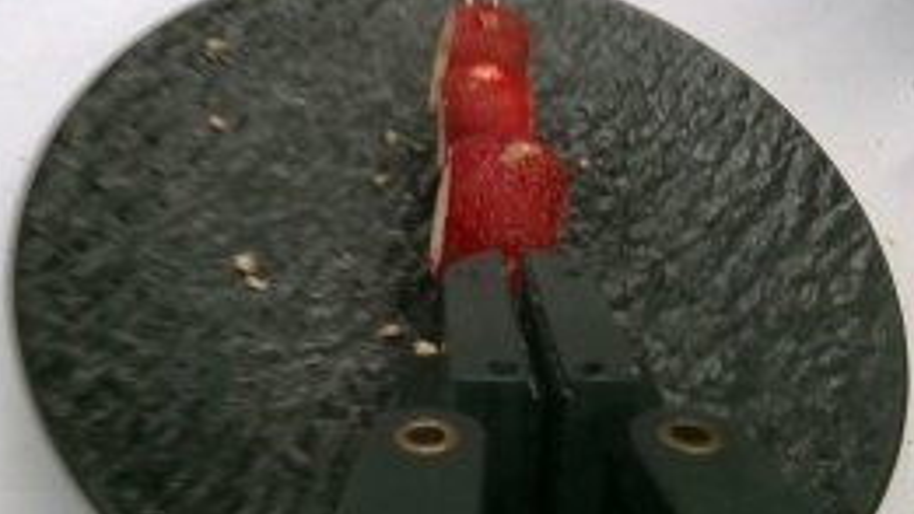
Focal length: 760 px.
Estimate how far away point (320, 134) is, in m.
0.207
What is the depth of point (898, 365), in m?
0.174
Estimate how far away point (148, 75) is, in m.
0.197
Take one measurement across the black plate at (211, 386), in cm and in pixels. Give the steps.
Physical span ≈ 20.6 cm
Edge pixels: (14, 262), (875, 241)
Span in pixels = √((875 − 14)² + (262 − 241)²) = 861 px
